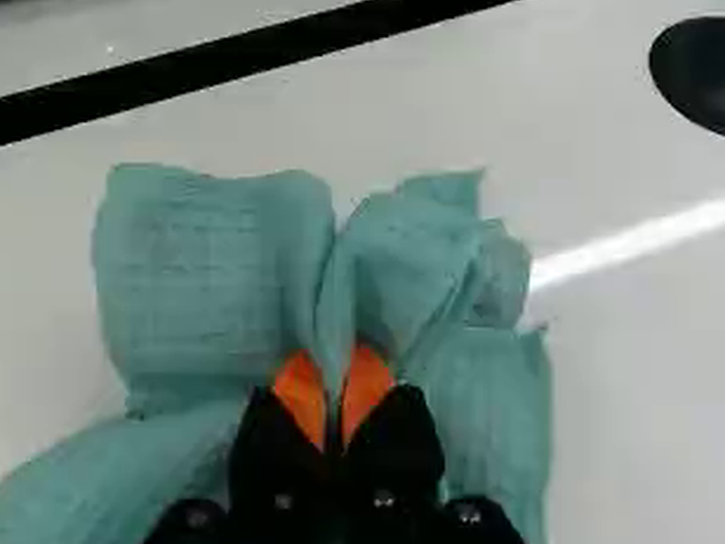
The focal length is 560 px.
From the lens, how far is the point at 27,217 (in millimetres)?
247

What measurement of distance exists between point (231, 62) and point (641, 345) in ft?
0.80

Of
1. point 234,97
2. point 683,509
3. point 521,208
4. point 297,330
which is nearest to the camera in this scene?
point 297,330

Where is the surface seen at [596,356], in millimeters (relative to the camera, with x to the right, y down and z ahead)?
(93, 34, 228)

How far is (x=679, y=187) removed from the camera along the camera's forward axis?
270 millimetres

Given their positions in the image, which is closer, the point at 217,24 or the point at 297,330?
the point at 297,330

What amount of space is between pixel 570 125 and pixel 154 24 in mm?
226

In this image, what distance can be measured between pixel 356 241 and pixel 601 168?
0.533ft

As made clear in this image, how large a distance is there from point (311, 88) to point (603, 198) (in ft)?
0.50

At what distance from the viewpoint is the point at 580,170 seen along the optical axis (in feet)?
0.89

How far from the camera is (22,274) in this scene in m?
0.23

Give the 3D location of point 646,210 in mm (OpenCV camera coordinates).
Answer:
(129, -28, 263)

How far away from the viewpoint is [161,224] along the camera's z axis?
0.561 feet

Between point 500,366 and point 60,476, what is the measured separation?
0.14 m

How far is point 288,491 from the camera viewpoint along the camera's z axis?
0.403ft

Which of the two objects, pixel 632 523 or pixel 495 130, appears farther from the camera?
pixel 495 130

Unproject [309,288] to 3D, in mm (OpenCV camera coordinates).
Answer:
(-15, 5, 159)

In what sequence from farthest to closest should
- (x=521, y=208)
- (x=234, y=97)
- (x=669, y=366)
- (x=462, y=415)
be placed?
(x=234, y=97) → (x=521, y=208) → (x=669, y=366) → (x=462, y=415)

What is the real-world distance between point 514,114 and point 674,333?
0.13 metres

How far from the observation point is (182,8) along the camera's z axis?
0.31m

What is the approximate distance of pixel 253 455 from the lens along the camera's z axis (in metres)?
0.12

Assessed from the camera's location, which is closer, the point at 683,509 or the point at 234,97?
the point at 683,509

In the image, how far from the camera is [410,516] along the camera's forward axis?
0.12 metres
